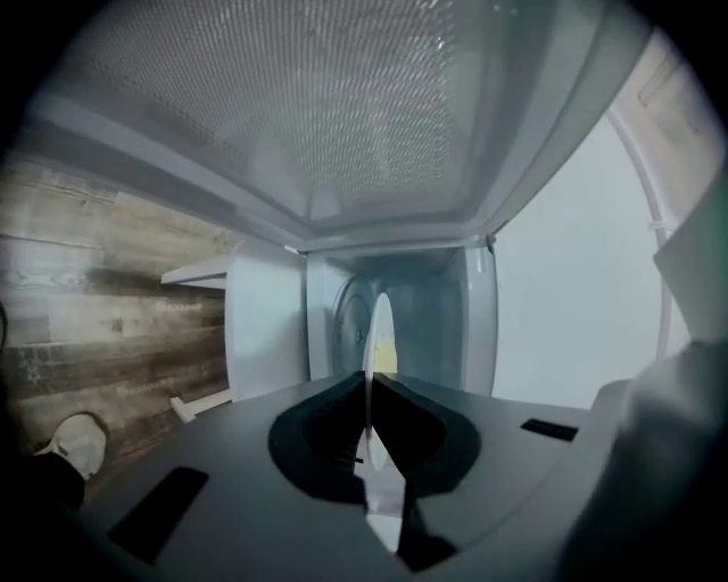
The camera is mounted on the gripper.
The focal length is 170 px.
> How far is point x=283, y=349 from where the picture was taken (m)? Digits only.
0.204
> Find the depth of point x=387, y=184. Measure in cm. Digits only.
10.4
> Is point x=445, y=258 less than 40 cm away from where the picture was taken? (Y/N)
Y
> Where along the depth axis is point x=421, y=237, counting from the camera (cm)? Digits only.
17.8
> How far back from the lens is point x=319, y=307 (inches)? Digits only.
9.3
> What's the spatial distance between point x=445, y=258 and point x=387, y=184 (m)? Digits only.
0.151
